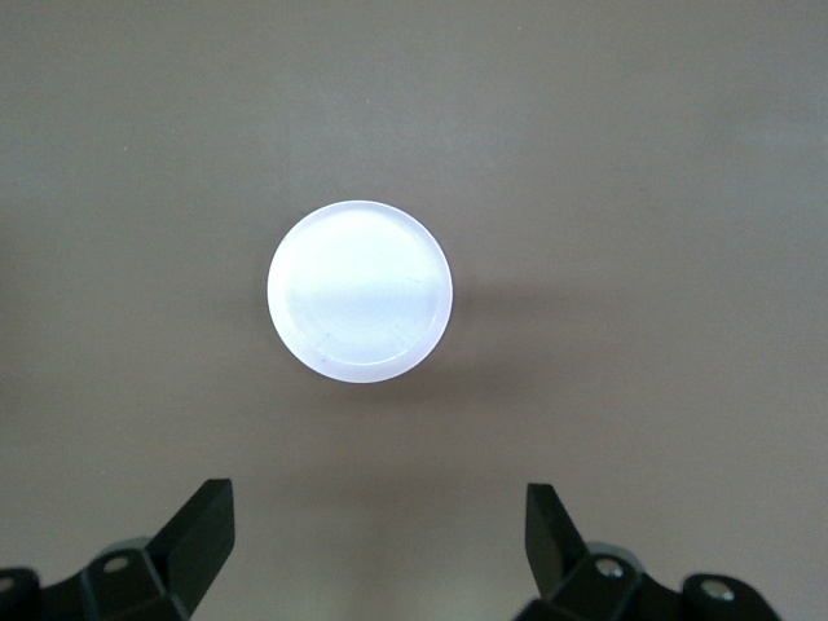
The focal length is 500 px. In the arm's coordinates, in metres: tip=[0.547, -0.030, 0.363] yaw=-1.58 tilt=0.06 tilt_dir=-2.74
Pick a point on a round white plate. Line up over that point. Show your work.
Round white plate: pixel (361, 291)
Going straight down, the gripper lands at: (395, 311)
Offset right in the image ~ -0.033 m
Offset up in the image ~ 0.022 m
Image right, in the arm's axes = (cos(yaw), sin(yaw)) = (cos(-1.58), sin(-1.58)) = (-0.009, -1.000)
Image up, in the arm's axes = (-sin(yaw), cos(yaw)) = (1.000, -0.009)
Move = offset right * image right + offset up * image up = -0.033 * (-0.009, -1.000) + 0.022 * (1.000, -0.009) = (0.022, 0.033) m
Target = tip + move = (0.547, -0.030) + (0.022, 0.033) = (0.569, 0.003) m
Length of the move = sqrt(0.022**2 + 0.033**2) = 0.040 m
Lined up already (within 0.02 m)? 0.040 >= 0.02, so no
